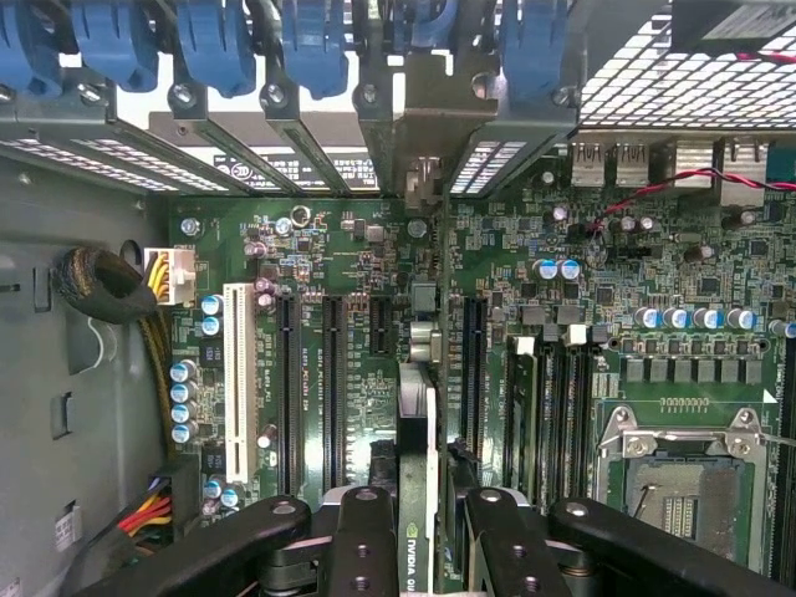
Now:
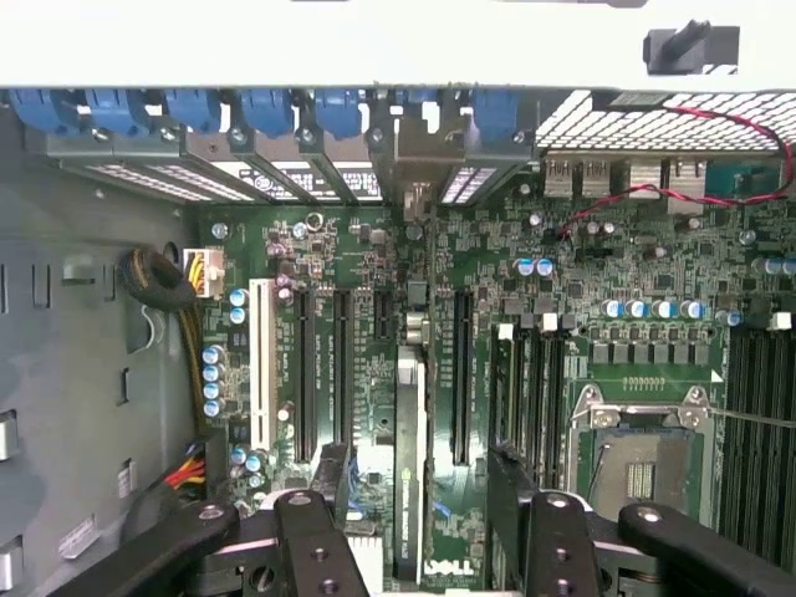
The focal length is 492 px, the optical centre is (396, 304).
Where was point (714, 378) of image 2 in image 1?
[766, 399]
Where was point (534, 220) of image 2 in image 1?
[558, 214]
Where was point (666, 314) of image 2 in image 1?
[712, 324]
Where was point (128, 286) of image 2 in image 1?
[66, 294]
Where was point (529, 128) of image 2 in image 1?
[573, 84]
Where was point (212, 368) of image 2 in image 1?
[181, 387]
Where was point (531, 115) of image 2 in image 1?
[577, 66]
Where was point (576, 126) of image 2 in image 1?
[621, 93]
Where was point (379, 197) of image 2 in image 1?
[377, 187]
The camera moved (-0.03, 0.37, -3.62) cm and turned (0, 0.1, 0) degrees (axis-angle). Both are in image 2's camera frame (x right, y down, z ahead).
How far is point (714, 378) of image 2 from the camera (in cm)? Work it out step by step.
Match in image 1: (766, 399)
Lens distortion: small
Without the rotation = (766, 399) rotated by (0, -0.1, 0) degrees = (765, 399)
Parallax in x = 765 - 714 = 51 px
Pixels from centre = 765 - 396 = 369 px
Depth = (focal length · move right - pixels from centre · move ahead) / parallax = (492 · (-0.03) - 369 · (-3.62)) / 51 = (-14.76 - (-1335.78)) / 51 = 1321.02 / 51 = 25.9 cm
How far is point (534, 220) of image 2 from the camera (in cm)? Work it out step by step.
Match in image 1: (558, 214)
Lens distortion: small
Without the rotation = (558, 214) rotated by (0, -0.1, 0) degrees = (557, 214)
Parallax in x = 557 - 534 = 23 px
Pixels from centre = 557 - 396 = 161 px
Depth = (focal length · move right - pixels from centre · move ahead) / parallax = (492 · (-0.03) - 161 · (-3.62)) / 23 = (-14.76 - (-582.82)) / 23 = 568.06 / 23 = 24.7 cm
